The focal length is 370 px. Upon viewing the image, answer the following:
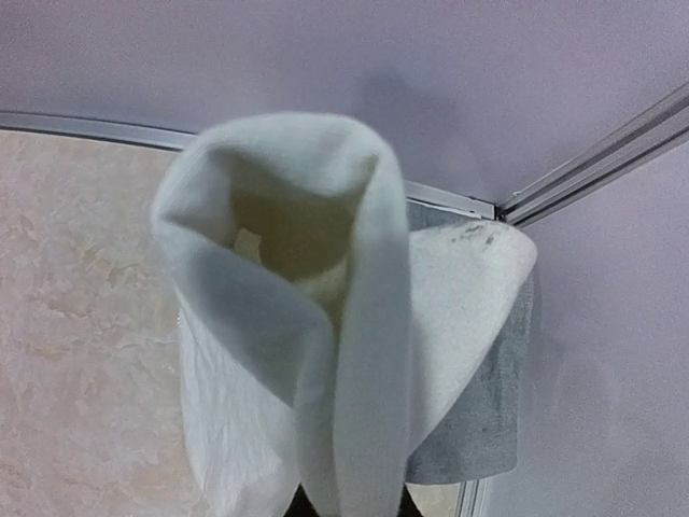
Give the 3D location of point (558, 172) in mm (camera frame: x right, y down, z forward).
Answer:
(232, -92, 350)

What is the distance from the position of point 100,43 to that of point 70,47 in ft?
0.12

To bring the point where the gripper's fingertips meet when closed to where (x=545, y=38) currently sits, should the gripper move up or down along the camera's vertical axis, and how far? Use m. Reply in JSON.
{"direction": "up", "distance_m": 0.205}

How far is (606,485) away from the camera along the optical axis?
0.22 m

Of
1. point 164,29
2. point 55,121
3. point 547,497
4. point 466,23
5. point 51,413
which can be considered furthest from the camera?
point 55,121

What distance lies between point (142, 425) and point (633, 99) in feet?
1.72

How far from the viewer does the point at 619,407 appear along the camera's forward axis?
242 millimetres

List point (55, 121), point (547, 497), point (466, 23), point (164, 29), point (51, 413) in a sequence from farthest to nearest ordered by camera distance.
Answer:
point (55, 121) → point (547, 497) → point (51, 413) → point (164, 29) → point (466, 23)

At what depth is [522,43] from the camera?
0.21m

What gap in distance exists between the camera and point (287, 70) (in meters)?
0.27

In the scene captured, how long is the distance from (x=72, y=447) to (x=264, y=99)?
0.38 meters

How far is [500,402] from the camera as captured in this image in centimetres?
29.2

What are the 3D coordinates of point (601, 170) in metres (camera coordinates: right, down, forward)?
(0.255, -0.086, 0.299)

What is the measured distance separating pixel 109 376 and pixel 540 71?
45.4 cm

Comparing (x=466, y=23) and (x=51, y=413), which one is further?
(x=51, y=413)

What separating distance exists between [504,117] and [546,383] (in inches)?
10.98

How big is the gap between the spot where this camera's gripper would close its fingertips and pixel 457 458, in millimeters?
236

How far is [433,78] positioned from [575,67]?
115 millimetres

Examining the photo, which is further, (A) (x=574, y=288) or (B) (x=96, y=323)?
(A) (x=574, y=288)

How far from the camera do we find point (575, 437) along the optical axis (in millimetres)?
280

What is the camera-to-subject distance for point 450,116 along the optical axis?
0.998ft

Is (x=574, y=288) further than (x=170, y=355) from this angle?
Yes

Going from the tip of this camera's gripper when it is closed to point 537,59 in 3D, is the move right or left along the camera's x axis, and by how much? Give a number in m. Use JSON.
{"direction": "right", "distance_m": 0.140}

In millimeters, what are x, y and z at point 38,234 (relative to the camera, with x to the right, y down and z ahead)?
(-326, -24, 293)

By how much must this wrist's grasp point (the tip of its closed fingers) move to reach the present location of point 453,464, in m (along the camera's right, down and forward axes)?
(0.091, 0.126, 0.179)

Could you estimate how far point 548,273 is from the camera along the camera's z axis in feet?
1.25

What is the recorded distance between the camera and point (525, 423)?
1.160 ft
